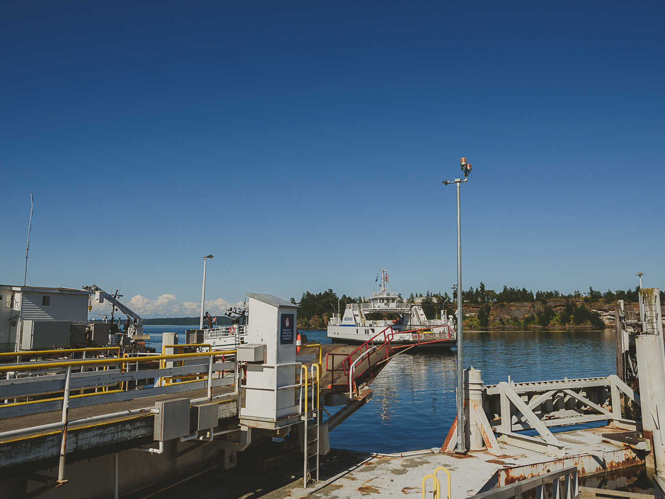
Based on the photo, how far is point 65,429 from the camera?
21.1ft

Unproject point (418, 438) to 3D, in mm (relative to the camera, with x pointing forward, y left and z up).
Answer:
(21106, -3883, -8500)

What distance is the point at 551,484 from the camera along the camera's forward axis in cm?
1202

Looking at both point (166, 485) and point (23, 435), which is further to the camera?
point (166, 485)

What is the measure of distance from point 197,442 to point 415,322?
66091 millimetres

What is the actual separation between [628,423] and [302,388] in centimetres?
1365

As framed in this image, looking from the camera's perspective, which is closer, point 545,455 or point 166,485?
point 166,485

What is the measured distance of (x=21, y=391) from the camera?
6281 millimetres

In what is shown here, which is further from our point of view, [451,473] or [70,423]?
[451,473]

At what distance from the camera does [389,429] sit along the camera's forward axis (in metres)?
23.4

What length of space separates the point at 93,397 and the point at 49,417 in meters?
1.02

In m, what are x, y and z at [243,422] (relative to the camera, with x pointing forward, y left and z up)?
(9.52, 1.76, -3.45)

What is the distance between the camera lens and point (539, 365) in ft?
158

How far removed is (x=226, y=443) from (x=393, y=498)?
3630 millimetres

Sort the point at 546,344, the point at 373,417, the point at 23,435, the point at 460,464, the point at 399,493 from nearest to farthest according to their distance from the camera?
the point at 23,435
the point at 399,493
the point at 460,464
the point at 373,417
the point at 546,344

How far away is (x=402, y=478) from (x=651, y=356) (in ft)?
31.8

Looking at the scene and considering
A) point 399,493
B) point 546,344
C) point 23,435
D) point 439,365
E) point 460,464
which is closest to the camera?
point 23,435

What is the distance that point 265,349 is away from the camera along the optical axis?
961cm

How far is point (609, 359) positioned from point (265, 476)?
5339cm

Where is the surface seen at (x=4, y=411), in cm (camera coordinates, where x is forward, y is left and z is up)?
(649, 437, -216)

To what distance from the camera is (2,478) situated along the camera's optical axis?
593 cm

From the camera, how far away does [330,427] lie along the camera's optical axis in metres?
12.4

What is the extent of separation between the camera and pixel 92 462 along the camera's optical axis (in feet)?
27.9
